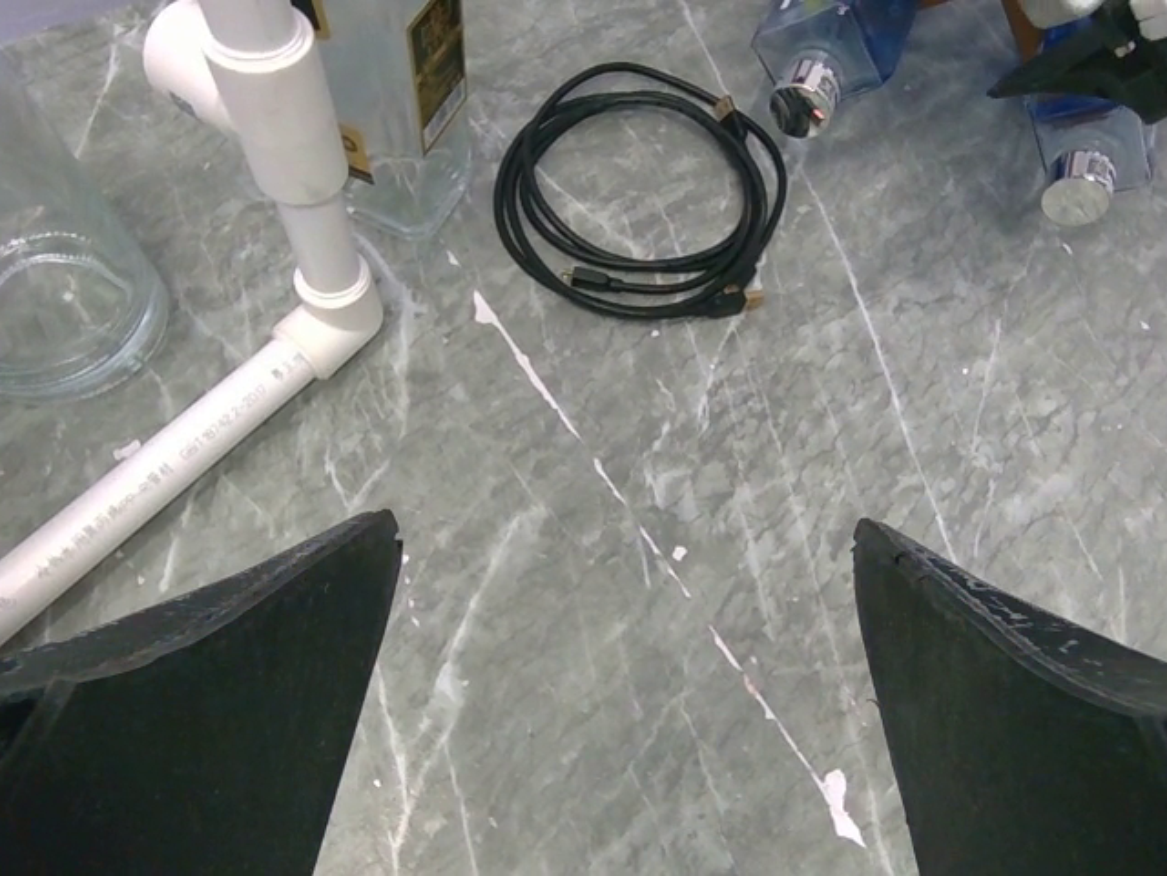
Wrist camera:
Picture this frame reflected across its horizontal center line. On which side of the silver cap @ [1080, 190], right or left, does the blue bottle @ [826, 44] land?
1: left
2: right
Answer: 1
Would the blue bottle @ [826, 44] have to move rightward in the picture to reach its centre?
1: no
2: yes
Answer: 1
